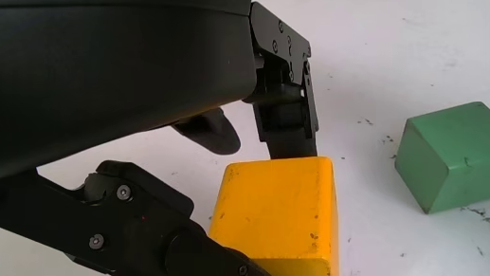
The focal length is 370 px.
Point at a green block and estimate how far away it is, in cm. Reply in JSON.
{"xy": [459, 154], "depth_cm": 20.9}
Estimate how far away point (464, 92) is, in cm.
30.8
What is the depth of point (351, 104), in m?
0.319
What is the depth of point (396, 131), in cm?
29.4
